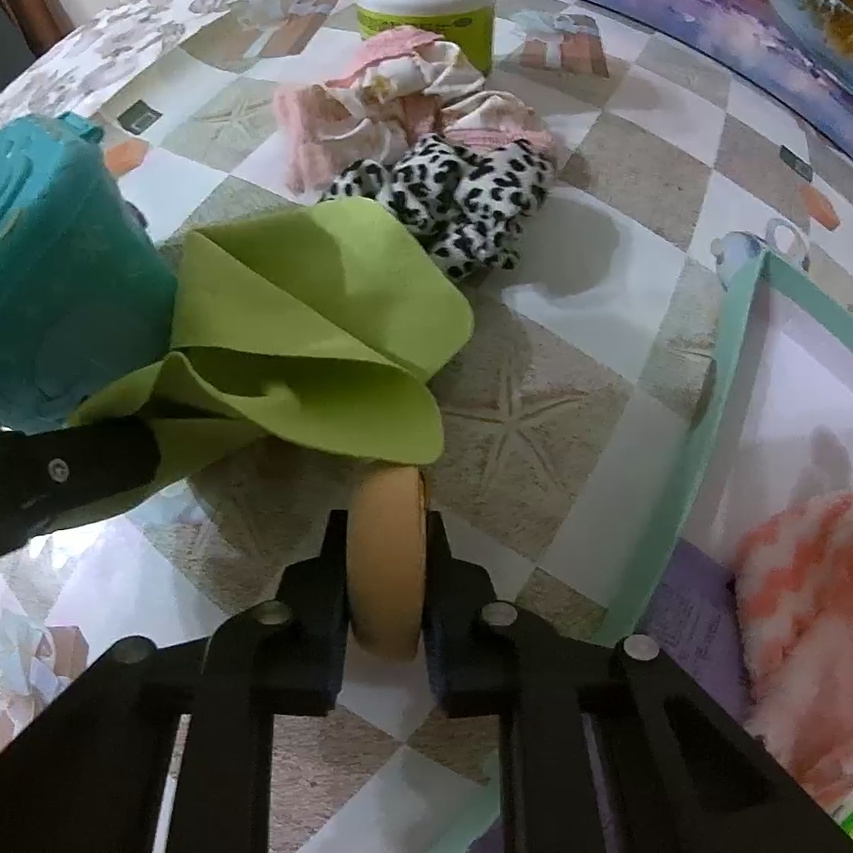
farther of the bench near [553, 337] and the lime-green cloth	The bench.
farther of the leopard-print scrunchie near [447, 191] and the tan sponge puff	The leopard-print scrunchie.
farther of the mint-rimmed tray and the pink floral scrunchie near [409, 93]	The pink floral scrunchie.
